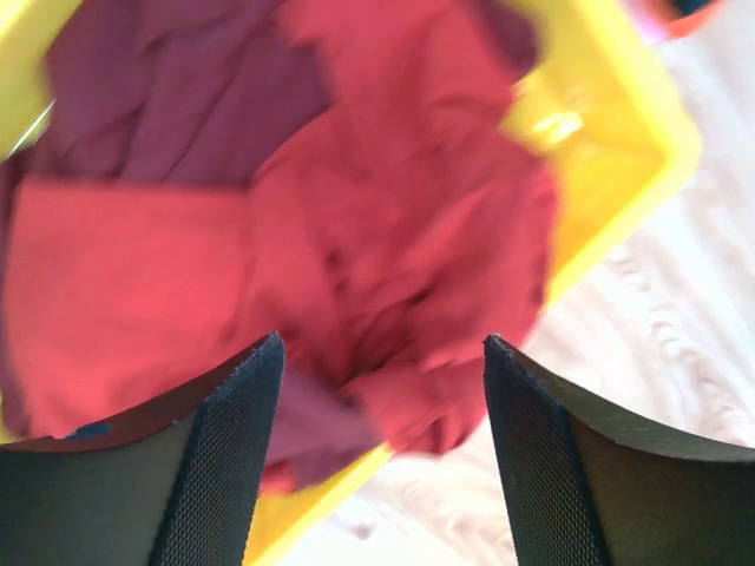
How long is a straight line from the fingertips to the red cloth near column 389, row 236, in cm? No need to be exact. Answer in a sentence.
The red cloth near column 389, row 236 is 7 centimeters away.
